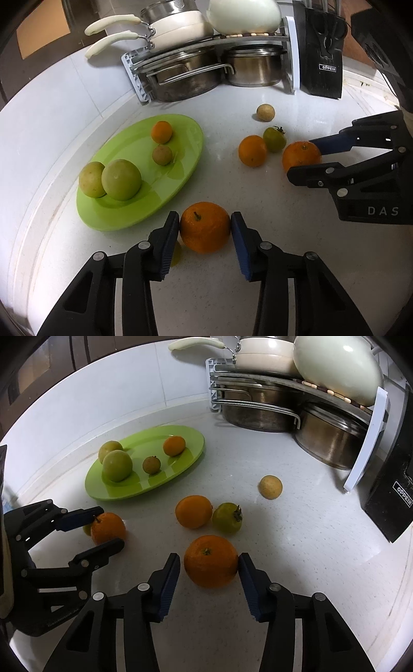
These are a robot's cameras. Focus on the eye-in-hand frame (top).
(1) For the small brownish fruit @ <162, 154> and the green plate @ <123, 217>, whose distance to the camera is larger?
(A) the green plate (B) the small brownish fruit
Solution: B
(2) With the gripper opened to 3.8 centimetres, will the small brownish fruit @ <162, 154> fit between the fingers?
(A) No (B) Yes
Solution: B
